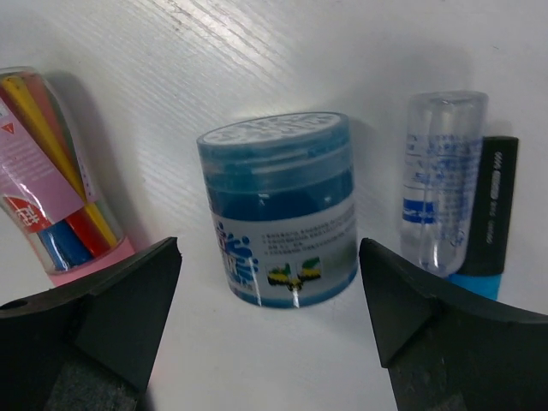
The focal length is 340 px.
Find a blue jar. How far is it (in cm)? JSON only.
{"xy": [282, 210], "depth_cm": 12.1}
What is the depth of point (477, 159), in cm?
15.1
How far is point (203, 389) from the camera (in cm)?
24.5
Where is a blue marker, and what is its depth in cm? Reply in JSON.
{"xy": [496, 206], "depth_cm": 16.4}
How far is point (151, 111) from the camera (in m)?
0.173
